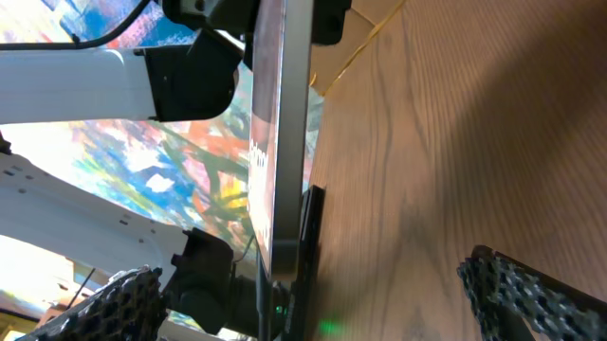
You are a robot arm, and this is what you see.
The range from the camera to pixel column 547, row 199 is 7.8 inches.
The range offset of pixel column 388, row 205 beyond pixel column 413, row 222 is 2.0 inches.
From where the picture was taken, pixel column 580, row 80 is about 8.5 inches away.
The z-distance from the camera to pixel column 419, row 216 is 11.6 inches.
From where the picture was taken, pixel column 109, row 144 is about 46.6 inches away.
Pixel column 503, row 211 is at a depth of 8.7 inches.
